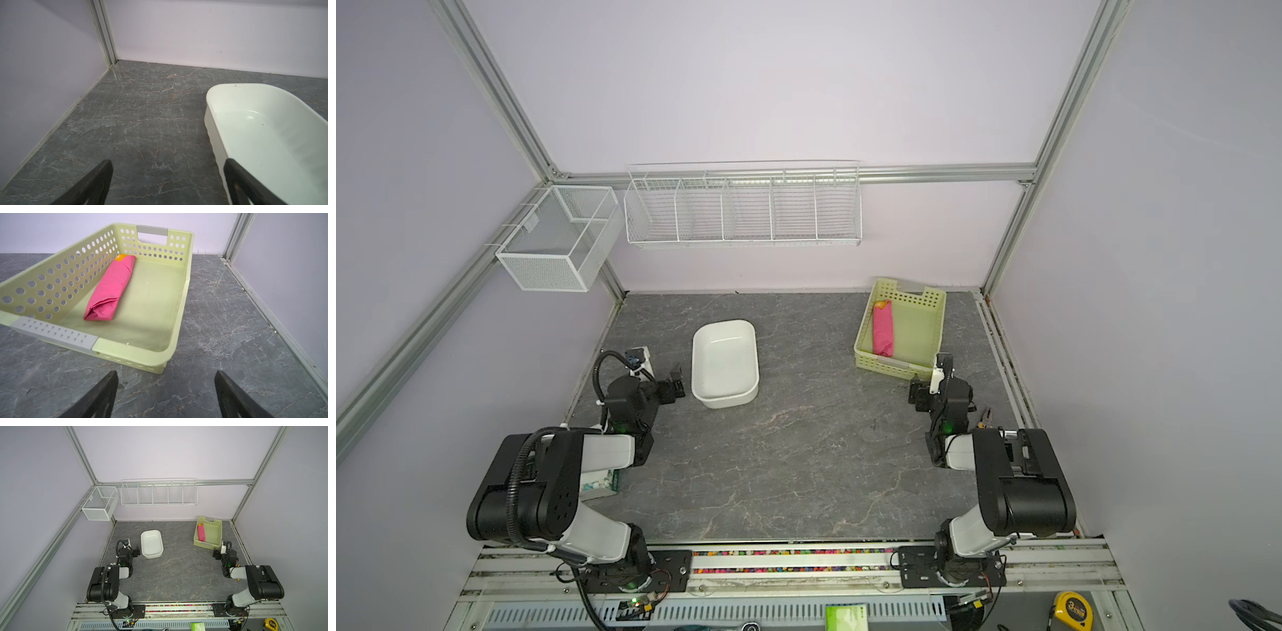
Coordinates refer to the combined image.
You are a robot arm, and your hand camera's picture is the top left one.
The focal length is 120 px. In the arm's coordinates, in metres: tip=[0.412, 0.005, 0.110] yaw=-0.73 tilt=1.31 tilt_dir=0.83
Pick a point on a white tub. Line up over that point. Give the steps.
White tub: pixel (266, 127)
Spot straight below the gripper: (164, 197)
Offset right in the picture ≈ 0.204 m
Offset up in the picture ≈ 0.099 m
Picture right, in the arm's axes = (cos(yaw), sin(yaw)) = (cos(-0.73), sin(-0.73)) = (0.745, -0.667)
Picture up, in the arm's axes = (-sin(yaw), cos(yaw)) = (0.667, 0.745)
Move = offset right × picture right + offset up × picture up = 0.204 × (0.745, -0.667) + 0.099 × (0.667, 0.745) = (0.218, -0.062) m
New position = tip + move = (0.412, 0.005) + (0.218, -0.062) = (0.630, -0.057) m
Length of the move = √(0.218² + (-0.062)²) = 0.227 m
Lined up before the move (within 0.02 m)? 0.227 ≥ 0.02, so no
